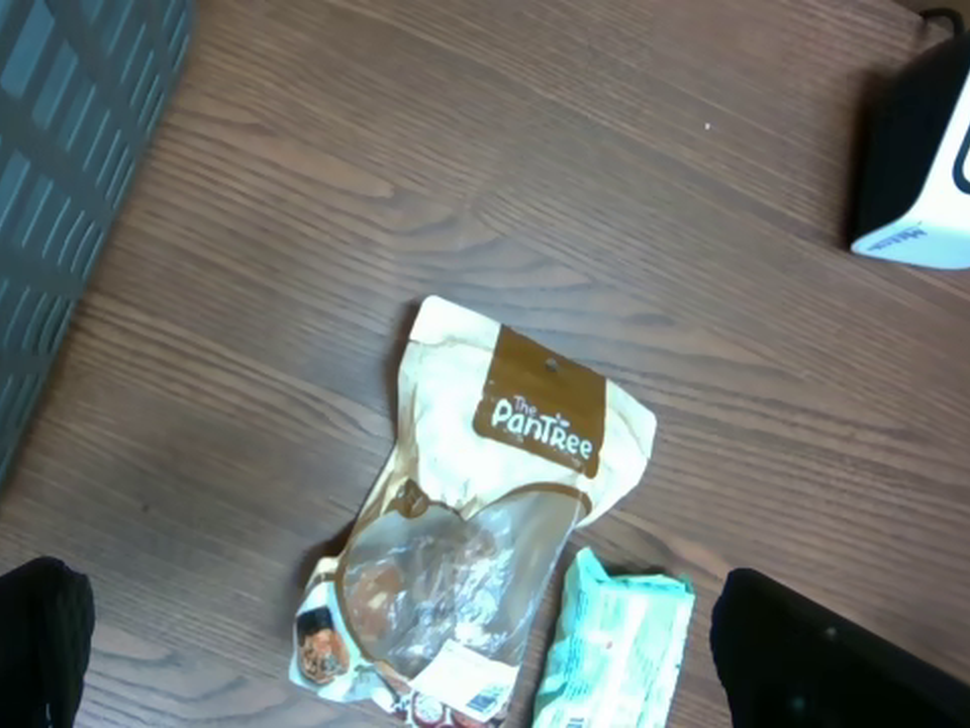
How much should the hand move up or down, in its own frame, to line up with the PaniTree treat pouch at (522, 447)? down: 4.4 inches
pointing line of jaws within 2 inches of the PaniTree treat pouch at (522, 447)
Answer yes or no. no
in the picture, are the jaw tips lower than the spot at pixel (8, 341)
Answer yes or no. yes
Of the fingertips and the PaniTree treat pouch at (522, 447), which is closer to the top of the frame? the PaniTree treat pouch at (522, 447)
